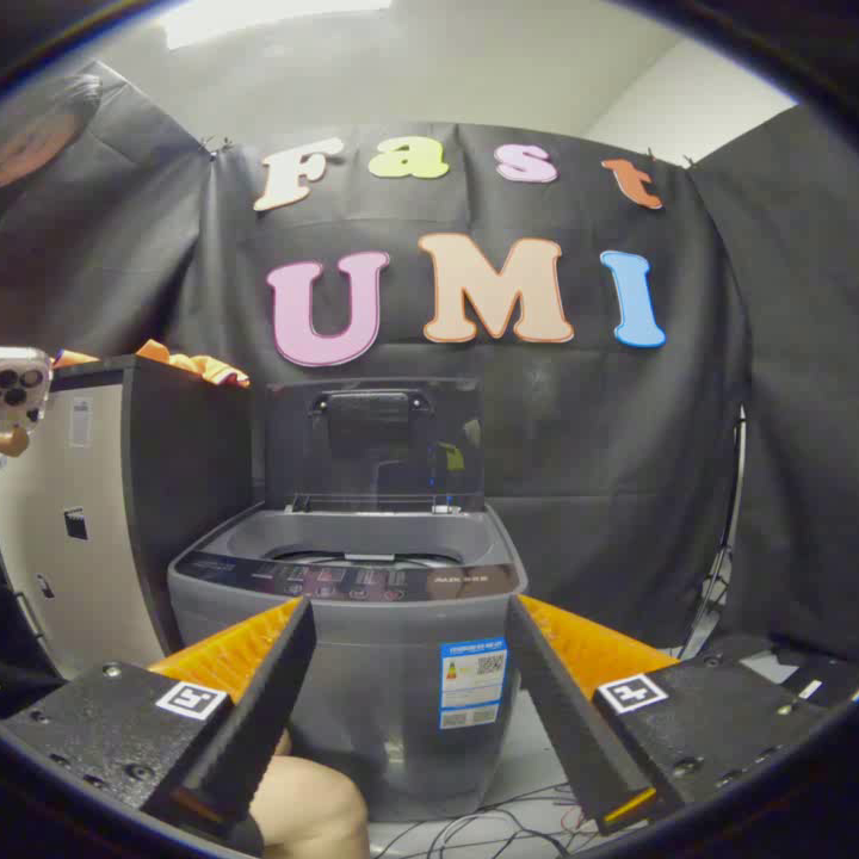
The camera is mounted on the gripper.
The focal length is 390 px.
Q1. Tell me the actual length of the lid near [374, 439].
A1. around 33.9 centimeters

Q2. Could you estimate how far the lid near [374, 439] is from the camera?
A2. around 59.0 centimeters

